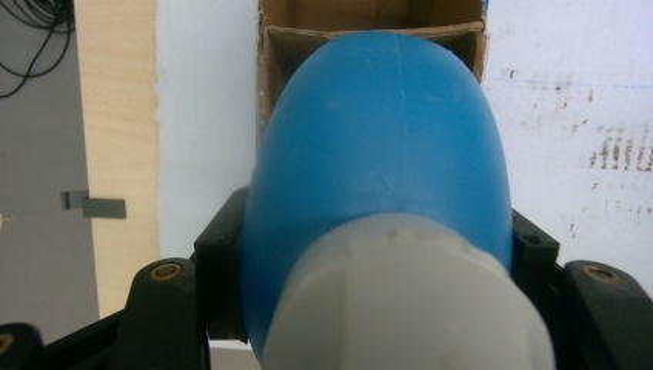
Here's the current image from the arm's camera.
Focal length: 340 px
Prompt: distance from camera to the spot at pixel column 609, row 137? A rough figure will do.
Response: 318 mm.

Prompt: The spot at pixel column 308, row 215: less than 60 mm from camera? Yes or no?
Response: No.

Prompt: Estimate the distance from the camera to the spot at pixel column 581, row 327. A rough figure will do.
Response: 69 mm.

